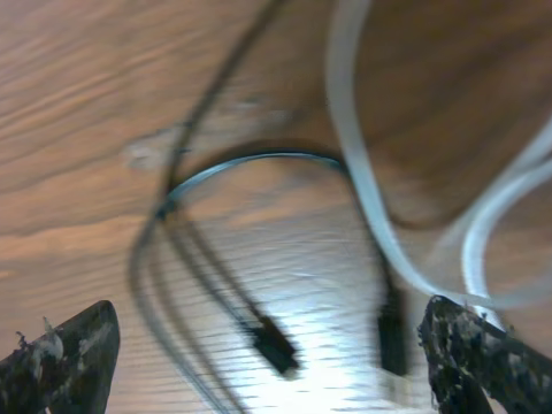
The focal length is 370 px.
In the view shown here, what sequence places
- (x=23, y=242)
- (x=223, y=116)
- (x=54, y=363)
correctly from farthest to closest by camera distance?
(x=23, y=242) > (x=223, y=116) > (x=54, y=363)

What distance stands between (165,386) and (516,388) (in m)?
0.170

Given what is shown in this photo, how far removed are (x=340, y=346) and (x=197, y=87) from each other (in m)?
0.131

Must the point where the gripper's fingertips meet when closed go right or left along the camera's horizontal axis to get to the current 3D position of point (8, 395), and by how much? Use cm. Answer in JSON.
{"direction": "left", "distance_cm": 3.9}

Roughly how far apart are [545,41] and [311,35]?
0.270 ft

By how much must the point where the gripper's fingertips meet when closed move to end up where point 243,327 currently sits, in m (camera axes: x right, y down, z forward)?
(-0.012, 0.022, 0.079)

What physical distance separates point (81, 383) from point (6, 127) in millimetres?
182

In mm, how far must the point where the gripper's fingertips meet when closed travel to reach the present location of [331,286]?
71

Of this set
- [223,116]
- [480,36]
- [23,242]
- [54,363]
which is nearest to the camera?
[54,363]

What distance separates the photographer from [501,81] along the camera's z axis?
0.442ft

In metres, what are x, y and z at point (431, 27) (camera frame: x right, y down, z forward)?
(0.058, -0.067, 0.139)

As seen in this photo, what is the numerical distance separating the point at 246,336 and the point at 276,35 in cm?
13.4

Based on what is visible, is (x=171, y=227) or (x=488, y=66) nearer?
(x=488, y=66)

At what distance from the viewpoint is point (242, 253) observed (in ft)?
0.557

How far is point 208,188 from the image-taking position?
17.1 cm

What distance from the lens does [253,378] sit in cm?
17.5

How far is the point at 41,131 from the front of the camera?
19.5 cm

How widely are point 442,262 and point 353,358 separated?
0.055 m

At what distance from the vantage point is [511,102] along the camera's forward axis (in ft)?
0.442

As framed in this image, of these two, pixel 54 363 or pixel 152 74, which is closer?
pixel 54 363

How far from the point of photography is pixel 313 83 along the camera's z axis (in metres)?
0.153

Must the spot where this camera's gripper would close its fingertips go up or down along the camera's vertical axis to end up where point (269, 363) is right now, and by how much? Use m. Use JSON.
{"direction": "down", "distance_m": 0.038}

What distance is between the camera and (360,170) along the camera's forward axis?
0.152 metres

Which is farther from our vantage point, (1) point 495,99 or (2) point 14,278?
(2) point 14,278

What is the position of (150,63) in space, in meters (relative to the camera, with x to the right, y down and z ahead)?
(-0.059, -0.067, 0.173)

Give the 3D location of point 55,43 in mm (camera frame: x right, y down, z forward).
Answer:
(-114, -85, 187)

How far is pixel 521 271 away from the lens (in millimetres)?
140
